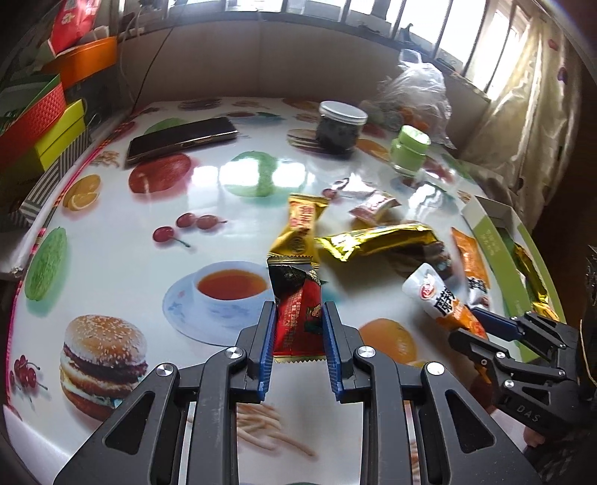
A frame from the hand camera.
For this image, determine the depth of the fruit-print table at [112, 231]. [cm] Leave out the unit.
16.8

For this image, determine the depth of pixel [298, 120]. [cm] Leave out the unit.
36.2

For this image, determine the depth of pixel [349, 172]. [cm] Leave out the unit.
27.7

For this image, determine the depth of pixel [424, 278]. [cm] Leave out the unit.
17.0

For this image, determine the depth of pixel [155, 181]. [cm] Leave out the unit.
21.4

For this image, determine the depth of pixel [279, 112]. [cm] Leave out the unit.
37.4

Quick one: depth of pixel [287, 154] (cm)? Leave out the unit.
27.9

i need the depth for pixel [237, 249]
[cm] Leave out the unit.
18.2

